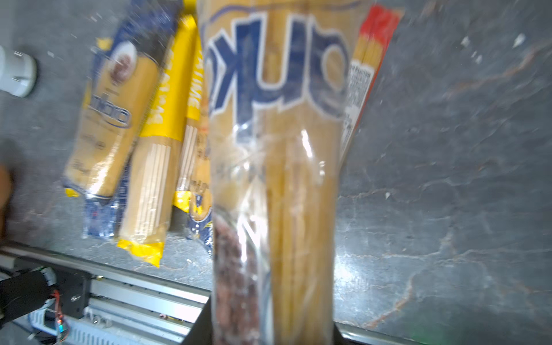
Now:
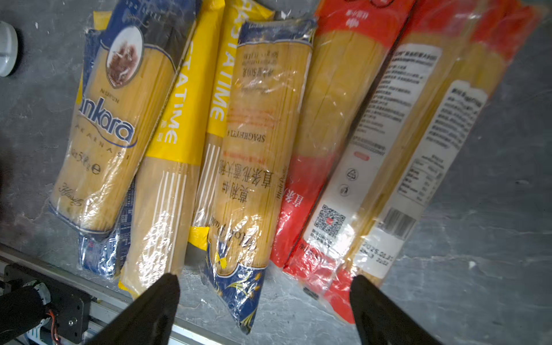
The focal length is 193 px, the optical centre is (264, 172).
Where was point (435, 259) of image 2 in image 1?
[362, 195]
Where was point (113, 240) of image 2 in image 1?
[113, 207]
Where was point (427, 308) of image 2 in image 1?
[361, 235]
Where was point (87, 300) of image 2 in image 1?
[89, 278]
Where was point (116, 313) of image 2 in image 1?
[114, 286]
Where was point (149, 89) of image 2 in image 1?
[140, 84]
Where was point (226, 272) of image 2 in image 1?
[202, 217]
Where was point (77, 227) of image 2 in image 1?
[84, 193]
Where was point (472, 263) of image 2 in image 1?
[387, 194]
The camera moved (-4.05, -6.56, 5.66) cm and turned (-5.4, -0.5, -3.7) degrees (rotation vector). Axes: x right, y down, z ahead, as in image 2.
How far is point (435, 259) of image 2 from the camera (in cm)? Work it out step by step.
In image 1: (362, 195)
Lens distortion: small
Without the rotation = (362, 195) rotated by (5.4, 0.5, 3.7) degrees = (362, 183)
Shift in y = 183 - 259 = -76 px
Pixels from centre = 183 - 172 = 11 px
Depth = (focal length · move down - pixels from centre · move ahead) / shift = (193 · (-6.56) - 11 · 5.66) / (-76) = (-1266.08 - 62.26) / (-76) = -1328.34 / (-76) = 17.5 cm
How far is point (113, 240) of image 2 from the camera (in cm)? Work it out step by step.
In image 1: (113, 207)
Lens distortion: small
Without the rotation = (113, 207) rotated by (5.4, 0.5, 3.7) degrees = (116, 179)
Shift in y = 179 - 240 = -61 px
Pixels from centre = 179 - 172 = 7 px
Depth = (focal length · move down - pixels from centre · move ahead) / shift = (193 · (-6.56) - 7 · 5.66) / (-61) = (-1266.08 - 39.62) / (-61) = -1305.7 / (-61) = 21.4 cm
